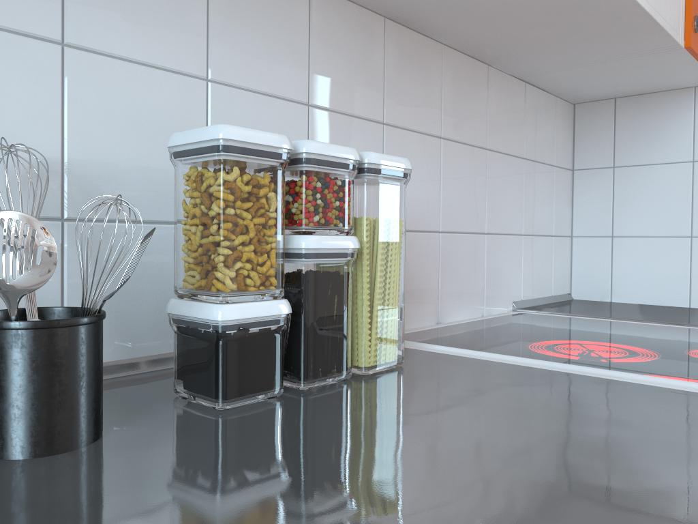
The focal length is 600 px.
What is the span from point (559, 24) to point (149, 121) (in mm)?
766

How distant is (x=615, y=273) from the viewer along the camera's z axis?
1.63 m

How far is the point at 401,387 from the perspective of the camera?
2.12 ft

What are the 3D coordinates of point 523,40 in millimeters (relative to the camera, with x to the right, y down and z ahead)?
(374, -416, 1172)

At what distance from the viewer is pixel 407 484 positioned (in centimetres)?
39

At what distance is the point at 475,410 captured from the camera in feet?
1.85

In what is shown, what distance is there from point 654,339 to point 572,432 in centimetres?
61

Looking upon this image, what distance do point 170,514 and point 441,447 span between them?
0.69ft

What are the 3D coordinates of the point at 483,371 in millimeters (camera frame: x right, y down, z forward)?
(186, 141, 735)

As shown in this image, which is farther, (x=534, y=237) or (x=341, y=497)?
(x=534, y=237)

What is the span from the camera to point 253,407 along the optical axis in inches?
22.2

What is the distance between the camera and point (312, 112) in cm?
92

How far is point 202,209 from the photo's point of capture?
56 centimetres

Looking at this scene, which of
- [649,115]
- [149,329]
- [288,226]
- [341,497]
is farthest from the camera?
[649,115]

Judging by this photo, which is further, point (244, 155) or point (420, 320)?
point (420, 320)

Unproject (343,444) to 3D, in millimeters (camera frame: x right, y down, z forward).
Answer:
(10, 146, 466)

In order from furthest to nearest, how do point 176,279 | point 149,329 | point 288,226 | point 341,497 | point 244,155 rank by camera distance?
point 149,329
point 288,226
point 176,279
point 244,155
point 341,497

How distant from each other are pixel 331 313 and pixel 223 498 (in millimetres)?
308

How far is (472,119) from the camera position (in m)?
1.28

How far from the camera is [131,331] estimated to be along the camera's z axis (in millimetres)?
709

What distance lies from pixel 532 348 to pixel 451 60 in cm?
62

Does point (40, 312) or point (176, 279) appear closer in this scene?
point (40, 312)

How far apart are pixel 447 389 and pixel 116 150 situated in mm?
455
